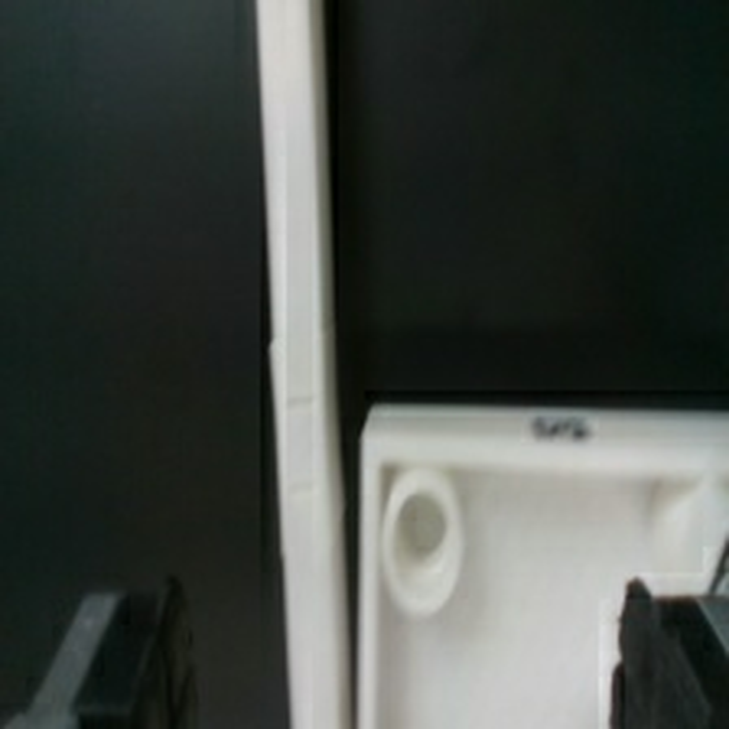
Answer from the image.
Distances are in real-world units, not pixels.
Say how far the point at column 398, row 69 is from the point at column 603, row 450.

~12.6 cm

Say how far the point at column 577, row 216 is from the point at column 177, row 307.

~18.8 cm

Say how far the point at column 235, row 519 is from the point at column 659, row 369.

~20.0 cm

is the point at column 603, row 450 nearer to camera compared to the point at column 235, row 519
Yes or no?

yes

What's the distance to the point at column 297, row 135 from the camera position?

~20.9 cm

Give the depth of the point at column 577, row 216 relative to the camera.

~22.6 cm

